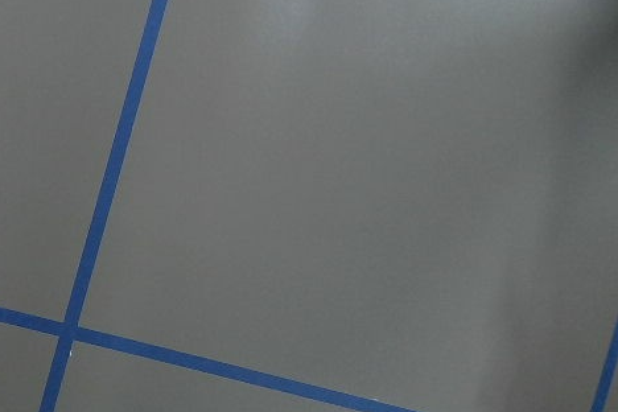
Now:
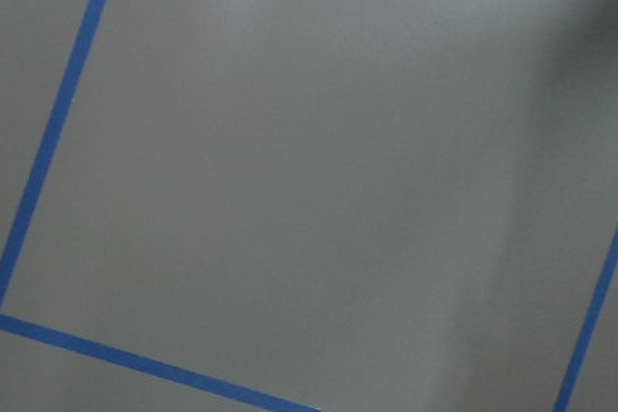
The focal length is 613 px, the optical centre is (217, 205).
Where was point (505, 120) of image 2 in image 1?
[535, 121]
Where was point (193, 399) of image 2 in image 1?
[258, 396]
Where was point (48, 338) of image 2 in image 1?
[123, 347]
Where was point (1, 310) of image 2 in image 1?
[80, 324]
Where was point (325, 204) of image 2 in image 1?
[371, 209]
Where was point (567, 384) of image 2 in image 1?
[608, 366]
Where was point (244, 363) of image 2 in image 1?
[304, 361]
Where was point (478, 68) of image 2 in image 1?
[508, 74]
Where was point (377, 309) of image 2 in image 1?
[424, 305]
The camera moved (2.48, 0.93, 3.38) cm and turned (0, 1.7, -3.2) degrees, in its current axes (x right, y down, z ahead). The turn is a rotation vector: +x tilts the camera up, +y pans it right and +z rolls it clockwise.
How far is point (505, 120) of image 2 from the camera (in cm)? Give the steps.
Same point in image 1: (535, 121)
Lens distortion: small
Without the rotation = (535, 121) rotated by (0, -1.7, 3.2) degrees = (516, 139)
Shift in y = 139 - 120 = 19 px
Pixels from centre = 139 - 205 = -66 px
Depth = (focal length * move down - pixels from centre * move ahead) / shift = (613 * 0.93 - (-66) * 3.38) / 19 = (570.09 - (-223.08)) / 19 = 793.17 / 19 = 41.7 cm
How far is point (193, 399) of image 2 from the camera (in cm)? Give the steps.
Same point in image 1: (258, 396)
Lens distortion: small
Without the rotation = (258, 396) rotated by (0, -1.7, 3.2) degrees = (229, 397)
Shift in x = 229 - 193 = 36 px
Pixels from centre = 229 - 217 = 12 px
Depth = (focal length * move right - pixels from centre * move ahead) / shift = (613 * 2.48 - 12 * 3.38) / 36 = (1520.24 - 40.56) / 36 = 1479.68 / 36 = 41.1 cm
